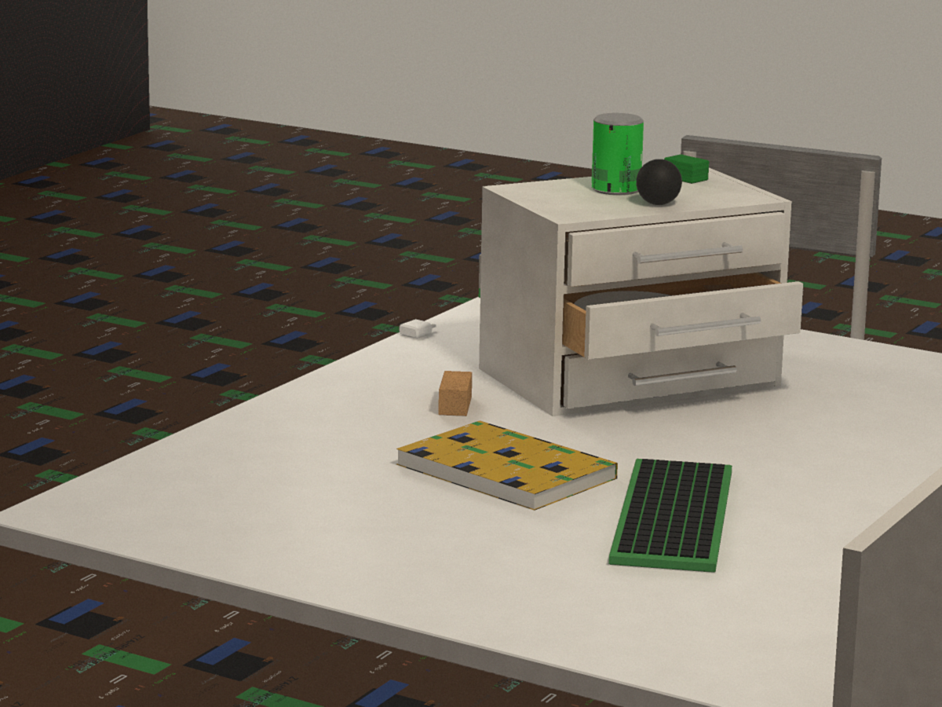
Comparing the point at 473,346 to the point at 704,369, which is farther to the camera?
the point at 473,346

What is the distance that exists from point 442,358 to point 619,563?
870 millimetres

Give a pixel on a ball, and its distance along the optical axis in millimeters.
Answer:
(659,181), 3512 millimeters

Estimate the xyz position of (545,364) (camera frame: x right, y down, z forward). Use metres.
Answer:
(0.107, 0.016, 3.516)

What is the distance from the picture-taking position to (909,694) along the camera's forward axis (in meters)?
2.667

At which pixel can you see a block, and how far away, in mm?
(691, 168), 3680 mm

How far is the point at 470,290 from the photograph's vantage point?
7.066 meters

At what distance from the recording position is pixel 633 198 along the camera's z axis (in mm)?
3590

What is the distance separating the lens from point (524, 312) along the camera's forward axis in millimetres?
3558

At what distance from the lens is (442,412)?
3.507m

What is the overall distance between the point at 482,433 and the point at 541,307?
241 millimetres

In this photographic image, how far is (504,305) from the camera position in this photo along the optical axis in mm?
3619

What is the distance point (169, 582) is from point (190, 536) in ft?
0.349

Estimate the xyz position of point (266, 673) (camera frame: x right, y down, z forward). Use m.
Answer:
(-0.378, 0.592, 4.519)

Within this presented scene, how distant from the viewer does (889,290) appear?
714.7cm

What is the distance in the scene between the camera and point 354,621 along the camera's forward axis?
110.88 inches

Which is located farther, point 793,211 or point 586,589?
point 793,211

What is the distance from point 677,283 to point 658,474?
0.589m

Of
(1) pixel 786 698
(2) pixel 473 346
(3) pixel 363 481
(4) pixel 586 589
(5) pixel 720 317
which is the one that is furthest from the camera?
(2) pixel 473 346
